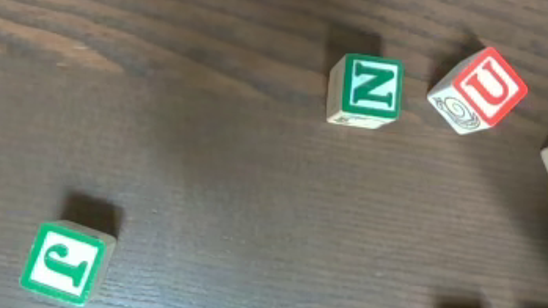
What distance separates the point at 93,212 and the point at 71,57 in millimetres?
80

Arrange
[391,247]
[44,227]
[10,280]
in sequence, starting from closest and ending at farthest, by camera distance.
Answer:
[44,227] → [10,280] → [391,247]

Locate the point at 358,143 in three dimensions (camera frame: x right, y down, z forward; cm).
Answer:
(4.5, -0.5, 27.4)

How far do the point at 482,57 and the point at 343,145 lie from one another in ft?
0.267

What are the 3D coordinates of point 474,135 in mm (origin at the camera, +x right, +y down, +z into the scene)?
(110, -10, 283)

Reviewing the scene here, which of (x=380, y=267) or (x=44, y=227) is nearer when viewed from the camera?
(x=44, y=227)

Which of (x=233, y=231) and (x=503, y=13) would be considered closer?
(x=233, y=231)

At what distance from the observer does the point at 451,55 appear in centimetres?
28.6

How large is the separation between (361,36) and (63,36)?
6.16 inches

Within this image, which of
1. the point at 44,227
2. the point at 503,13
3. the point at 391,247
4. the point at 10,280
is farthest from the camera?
the point at 503,13

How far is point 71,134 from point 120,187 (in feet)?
0.119

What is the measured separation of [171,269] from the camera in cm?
25.5

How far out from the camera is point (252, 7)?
273 millimetres

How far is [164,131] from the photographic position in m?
0.261

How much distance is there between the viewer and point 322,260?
10.45 inches

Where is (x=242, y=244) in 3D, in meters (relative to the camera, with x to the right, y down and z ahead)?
(-0.016, 0.046, 0.261)

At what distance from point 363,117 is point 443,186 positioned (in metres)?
0.068

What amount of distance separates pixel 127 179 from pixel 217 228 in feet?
0.169

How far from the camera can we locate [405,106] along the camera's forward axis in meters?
0.280

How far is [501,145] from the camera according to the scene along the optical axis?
0.935 feet

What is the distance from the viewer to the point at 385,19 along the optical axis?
28.3 cm

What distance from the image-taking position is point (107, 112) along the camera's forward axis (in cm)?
25.8
